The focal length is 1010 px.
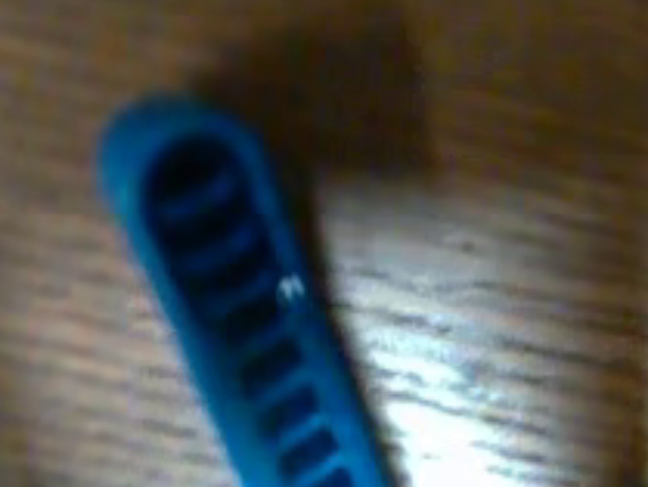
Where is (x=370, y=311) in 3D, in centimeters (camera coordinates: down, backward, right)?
(0.6, -8.7, 0.4)

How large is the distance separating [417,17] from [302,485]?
0.04 m

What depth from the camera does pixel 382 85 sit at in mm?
78

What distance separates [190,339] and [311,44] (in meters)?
0.02

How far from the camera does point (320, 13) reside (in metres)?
0.07

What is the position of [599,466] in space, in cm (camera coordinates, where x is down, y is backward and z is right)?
(2.1, -9.6, 2.6)

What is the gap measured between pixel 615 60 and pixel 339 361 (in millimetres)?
33

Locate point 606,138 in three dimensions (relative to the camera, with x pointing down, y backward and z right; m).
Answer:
(-0.008, -0.080, 0.023)

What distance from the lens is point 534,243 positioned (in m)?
0.09

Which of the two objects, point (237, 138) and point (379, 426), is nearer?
point (237, 138)

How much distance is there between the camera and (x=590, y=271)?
0.282 feet

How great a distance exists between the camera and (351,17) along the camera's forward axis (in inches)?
2.95

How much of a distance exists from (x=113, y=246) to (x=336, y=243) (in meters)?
0.02

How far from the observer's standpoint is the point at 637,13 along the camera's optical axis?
75 millimetres

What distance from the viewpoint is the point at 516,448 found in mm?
95

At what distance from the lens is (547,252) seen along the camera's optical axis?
85 mm

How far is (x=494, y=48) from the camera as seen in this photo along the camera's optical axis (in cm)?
7.6
